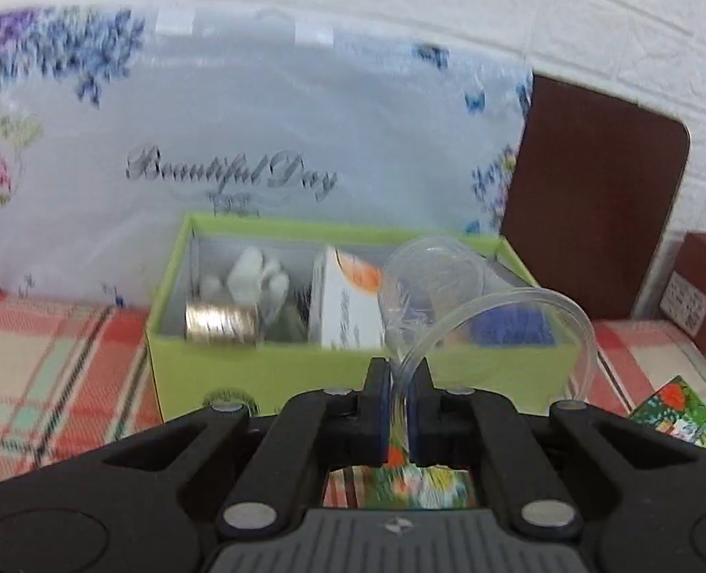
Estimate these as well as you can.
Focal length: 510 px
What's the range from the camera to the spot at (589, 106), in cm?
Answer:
It's 40.1 cm away.
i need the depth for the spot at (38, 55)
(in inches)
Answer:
12.3 in, roughly.
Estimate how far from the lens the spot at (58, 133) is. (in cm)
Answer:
Roughly 34.7 cm from the viewpoint.
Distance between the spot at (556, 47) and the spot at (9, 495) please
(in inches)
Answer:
My estimate is 18.7 in.
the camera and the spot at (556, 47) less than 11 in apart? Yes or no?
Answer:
no
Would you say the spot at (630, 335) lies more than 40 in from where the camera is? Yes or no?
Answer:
no
